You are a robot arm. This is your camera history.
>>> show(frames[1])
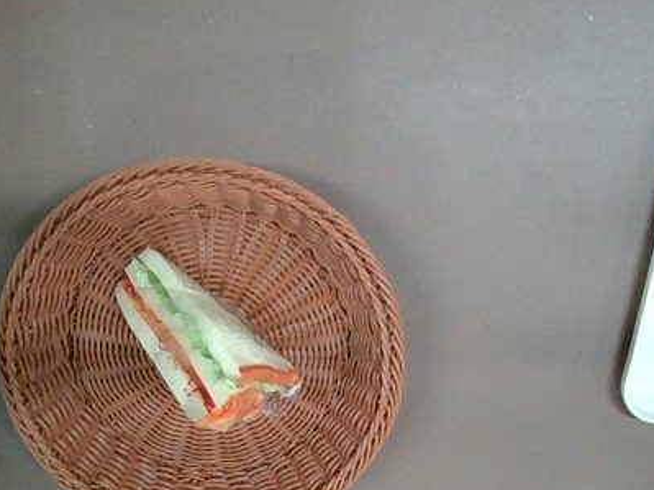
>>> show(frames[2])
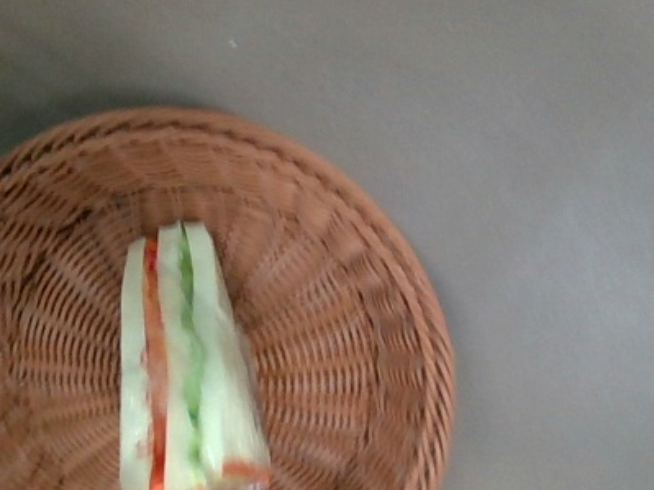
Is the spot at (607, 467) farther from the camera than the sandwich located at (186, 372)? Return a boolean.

True

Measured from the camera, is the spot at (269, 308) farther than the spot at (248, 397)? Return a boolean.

True

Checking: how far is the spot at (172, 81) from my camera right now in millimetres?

357 millimetres.

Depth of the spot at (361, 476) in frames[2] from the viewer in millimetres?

Approximately 357 millimetres.

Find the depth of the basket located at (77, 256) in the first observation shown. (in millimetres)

Approximately 459 millimetres.

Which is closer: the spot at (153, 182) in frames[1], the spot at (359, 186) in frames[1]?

Closer: the spot at (153, 182) in frames[1]

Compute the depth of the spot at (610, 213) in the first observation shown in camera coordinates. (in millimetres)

Close to 503 millimetres.

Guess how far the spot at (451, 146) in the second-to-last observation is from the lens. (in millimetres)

Close to 489 millimetres.

